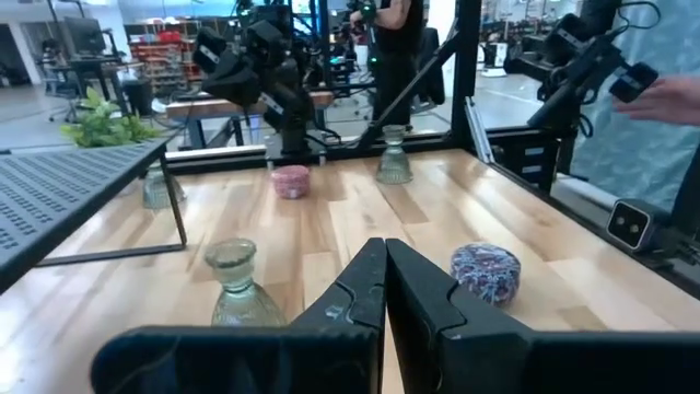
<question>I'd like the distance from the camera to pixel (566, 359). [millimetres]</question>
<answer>Approximately 35 mm</answer>
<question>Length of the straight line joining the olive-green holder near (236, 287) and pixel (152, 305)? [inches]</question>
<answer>Approximately 5.7 in</answer>
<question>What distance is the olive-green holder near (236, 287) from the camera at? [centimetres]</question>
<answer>Approximately 27.9 cm</answer>
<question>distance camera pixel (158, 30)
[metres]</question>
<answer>Approximately 3.414 m</answer>
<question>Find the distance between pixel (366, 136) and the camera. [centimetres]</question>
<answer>Approximately 75.6 cm</answer>
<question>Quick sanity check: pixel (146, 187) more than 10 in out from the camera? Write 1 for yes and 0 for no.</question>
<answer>1</answer>
